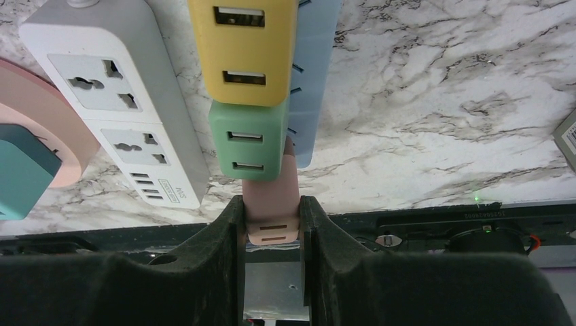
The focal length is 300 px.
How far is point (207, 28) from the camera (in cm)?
7.3
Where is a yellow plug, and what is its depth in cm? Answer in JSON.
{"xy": [244, 30], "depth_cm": 7.3}
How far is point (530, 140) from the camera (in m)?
0.197
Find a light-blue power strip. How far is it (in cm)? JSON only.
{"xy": [308, 71], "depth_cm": 13.5}
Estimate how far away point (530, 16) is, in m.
0.134
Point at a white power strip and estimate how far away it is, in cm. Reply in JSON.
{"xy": [94, 44], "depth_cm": 12.7}
